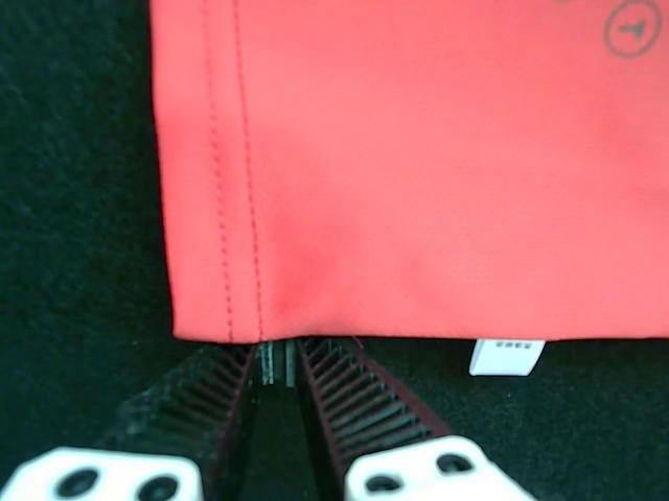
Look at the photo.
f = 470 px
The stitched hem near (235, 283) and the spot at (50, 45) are 2.6 inches apart.
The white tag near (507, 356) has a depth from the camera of 4.5 inches.
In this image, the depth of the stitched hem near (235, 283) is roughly 4.0 inches.
